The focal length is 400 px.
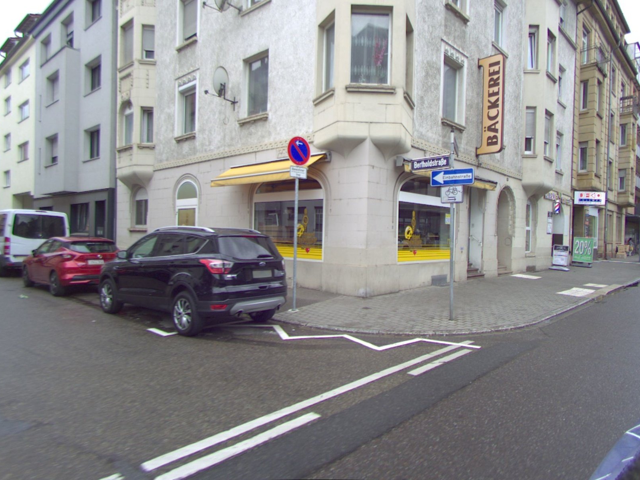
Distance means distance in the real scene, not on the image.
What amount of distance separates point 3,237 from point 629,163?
3744 cm

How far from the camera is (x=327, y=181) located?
1006 centimetres

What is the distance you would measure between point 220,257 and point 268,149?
596 centimetres

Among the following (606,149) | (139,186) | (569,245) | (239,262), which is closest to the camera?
(239,262)

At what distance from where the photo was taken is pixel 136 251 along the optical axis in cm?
763

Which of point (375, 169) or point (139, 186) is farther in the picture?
point (139, 186)

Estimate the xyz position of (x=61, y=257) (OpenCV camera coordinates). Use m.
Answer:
(-6.43, 0.41, 9.84)

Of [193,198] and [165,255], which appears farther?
[193,198]

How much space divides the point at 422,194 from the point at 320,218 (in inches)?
113

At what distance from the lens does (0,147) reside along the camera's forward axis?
106 feet

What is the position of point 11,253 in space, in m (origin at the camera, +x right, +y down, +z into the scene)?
(-10.33, 0.44, 13.30)

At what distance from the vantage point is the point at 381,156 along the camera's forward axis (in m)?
9.47

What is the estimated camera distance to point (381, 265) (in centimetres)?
946

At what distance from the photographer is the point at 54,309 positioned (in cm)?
798

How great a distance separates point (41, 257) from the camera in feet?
35.0

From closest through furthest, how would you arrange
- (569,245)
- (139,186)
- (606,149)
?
(139,186) → (569,245) → (606,149)

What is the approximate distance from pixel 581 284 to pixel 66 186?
2316cm

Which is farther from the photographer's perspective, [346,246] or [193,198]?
[193,198]

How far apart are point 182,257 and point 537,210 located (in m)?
15.9

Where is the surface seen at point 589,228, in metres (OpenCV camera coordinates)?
(15.70, -0.65, 23.11)

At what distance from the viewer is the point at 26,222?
44.9ft

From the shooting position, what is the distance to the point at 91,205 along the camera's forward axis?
19.5m

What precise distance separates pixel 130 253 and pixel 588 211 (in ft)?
81.0
